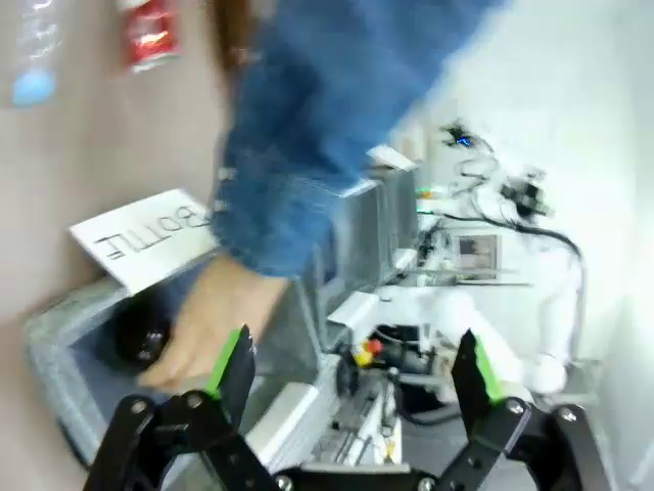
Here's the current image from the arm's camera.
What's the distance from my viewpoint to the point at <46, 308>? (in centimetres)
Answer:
24.7 centimetres
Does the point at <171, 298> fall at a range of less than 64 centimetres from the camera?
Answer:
yes
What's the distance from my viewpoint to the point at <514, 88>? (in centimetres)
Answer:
292.2 centimetres
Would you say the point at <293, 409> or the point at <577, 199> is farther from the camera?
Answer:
the point at <577, 199>
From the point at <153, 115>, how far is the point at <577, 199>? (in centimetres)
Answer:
369.8 centimetres
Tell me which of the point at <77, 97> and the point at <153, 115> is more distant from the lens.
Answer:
the point at <153, 115>
